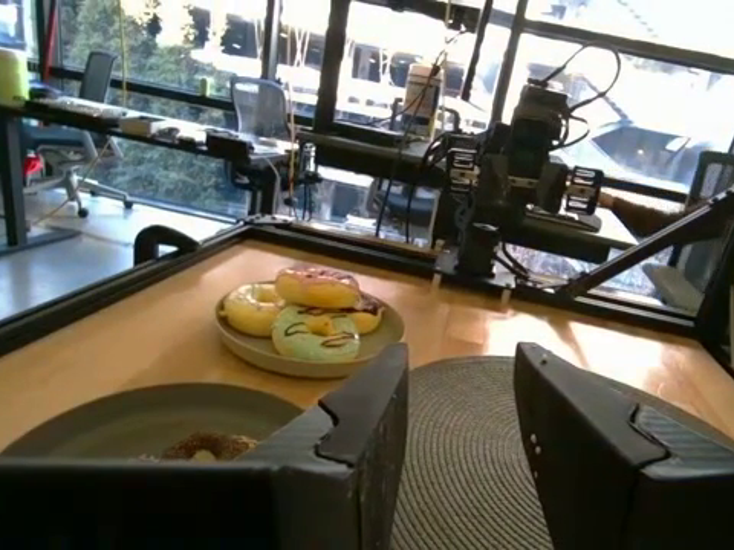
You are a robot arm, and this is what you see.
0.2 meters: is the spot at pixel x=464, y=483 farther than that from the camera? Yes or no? Yes.
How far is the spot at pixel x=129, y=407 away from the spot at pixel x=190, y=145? 2.010 meters.
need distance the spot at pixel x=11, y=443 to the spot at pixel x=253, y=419 0.138 meters.
